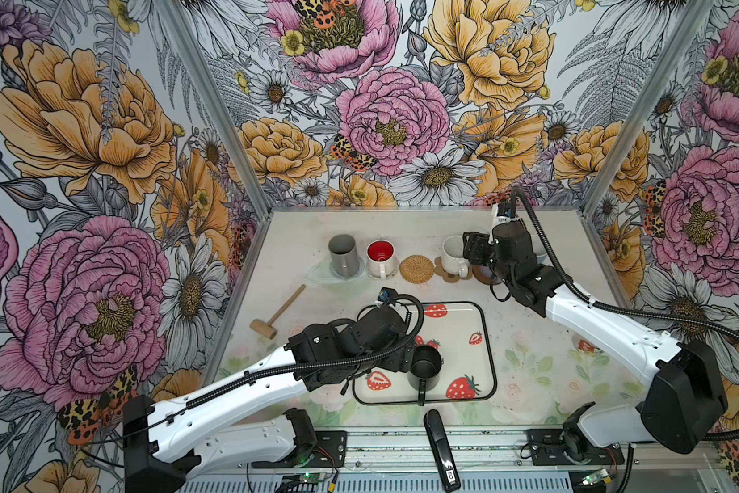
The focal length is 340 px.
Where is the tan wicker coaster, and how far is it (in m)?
(417, 269), 1.071 m
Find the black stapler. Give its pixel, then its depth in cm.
(447, 467), 69.5 cm
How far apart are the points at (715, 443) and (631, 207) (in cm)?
62.5
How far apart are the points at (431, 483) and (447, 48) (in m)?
1.02
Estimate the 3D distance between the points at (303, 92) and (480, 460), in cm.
102.9
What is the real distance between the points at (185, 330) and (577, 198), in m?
1.32
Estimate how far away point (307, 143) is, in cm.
108.5
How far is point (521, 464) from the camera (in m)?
0.73
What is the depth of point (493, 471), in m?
0.73
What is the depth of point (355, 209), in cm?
128.0
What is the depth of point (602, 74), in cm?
93.0
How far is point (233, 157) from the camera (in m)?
1.07
